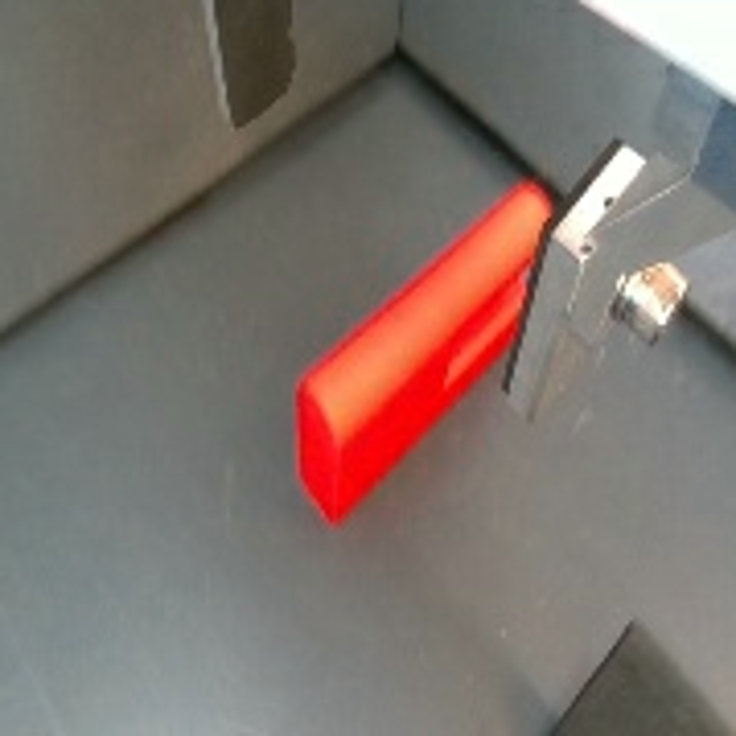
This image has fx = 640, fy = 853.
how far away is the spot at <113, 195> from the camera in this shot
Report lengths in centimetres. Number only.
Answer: 25.3
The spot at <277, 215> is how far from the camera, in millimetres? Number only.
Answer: 282
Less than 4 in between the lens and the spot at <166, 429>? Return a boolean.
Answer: False
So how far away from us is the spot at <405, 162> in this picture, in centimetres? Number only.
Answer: 30.3
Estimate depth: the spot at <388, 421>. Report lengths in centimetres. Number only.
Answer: 20.5
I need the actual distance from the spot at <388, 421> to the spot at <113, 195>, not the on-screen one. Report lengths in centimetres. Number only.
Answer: 13.6
